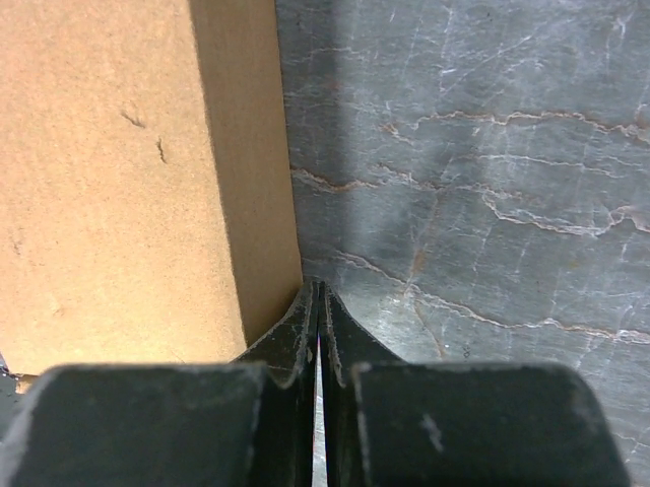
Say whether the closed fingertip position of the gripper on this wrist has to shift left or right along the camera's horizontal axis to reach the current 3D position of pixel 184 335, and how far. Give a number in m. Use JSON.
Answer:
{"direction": "left", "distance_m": 0.036}

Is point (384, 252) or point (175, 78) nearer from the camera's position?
point (175, 78)

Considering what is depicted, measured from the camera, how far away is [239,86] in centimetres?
9.5

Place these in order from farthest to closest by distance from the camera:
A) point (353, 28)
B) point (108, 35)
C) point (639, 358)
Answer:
point (639, 358), point (353, 28), point (108, 35)

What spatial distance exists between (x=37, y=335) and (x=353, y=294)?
10.5cm

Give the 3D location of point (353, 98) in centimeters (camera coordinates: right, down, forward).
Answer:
(1.0, -4.5, 12.4)

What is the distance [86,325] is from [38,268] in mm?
21

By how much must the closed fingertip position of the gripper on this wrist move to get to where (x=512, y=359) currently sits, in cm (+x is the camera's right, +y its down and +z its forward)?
(7.4, 2.6, 0.0)

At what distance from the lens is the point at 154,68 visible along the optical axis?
0.265 ft

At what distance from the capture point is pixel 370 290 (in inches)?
5.94

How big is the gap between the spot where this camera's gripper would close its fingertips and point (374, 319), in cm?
2.6

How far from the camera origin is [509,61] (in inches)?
4.36

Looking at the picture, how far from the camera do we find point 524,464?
0.029m

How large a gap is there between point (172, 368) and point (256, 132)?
82mm

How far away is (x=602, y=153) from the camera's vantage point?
0.115m

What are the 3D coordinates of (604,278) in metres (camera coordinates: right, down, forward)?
(0.093, 0.011, 0.129)

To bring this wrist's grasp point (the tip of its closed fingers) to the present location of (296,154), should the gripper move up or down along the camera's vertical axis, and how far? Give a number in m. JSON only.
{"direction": "up", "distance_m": 0.049}

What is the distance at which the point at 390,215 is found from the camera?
137 mm

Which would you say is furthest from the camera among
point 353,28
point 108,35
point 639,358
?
point 639,358

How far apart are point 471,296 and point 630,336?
0.055 meters

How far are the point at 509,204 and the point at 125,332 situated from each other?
0.123 metres

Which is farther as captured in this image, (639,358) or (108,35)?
(639,358)

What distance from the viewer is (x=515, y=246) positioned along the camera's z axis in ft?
0.432

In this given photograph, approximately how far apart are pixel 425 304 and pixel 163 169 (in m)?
0.102

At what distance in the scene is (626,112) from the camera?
0.109 m

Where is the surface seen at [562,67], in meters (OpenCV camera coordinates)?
(0.066, -0.049, 0.108)
